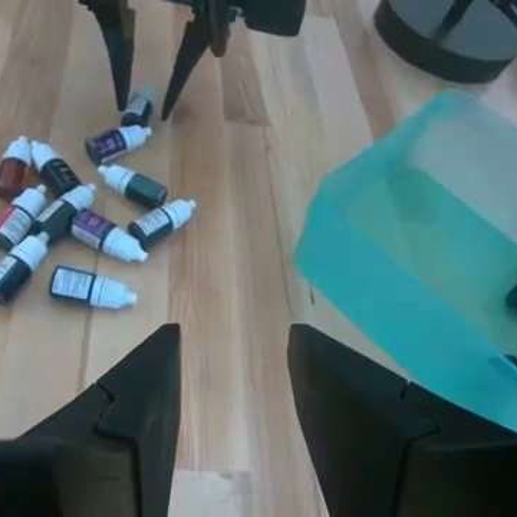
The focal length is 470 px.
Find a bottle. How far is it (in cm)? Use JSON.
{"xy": [124, 180], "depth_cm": 30.4}
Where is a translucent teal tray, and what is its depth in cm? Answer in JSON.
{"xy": [455, 200], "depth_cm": 37.6}
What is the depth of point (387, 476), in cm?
6.3
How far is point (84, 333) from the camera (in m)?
0.261
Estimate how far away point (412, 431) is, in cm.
6.0
